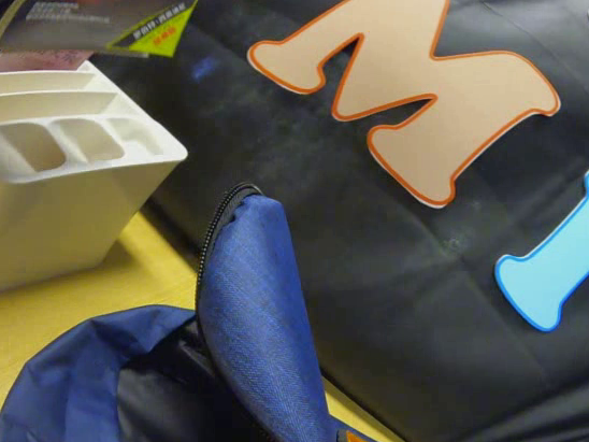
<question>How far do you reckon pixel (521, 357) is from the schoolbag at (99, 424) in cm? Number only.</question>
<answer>56.8</answer>
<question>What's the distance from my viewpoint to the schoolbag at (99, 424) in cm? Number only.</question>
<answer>15.5</answer>
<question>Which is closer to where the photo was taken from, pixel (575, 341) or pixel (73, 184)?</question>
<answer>pixel (73, 184)</answer>
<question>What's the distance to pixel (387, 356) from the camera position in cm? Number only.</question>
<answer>47.7</answer>
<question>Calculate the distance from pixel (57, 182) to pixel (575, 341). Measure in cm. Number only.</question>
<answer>70.1</answer>
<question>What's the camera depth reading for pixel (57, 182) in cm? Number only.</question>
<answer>21.2</answer>
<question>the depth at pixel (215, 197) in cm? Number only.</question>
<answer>51.3</answer>
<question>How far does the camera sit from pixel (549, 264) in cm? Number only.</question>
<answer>39.6</answer>
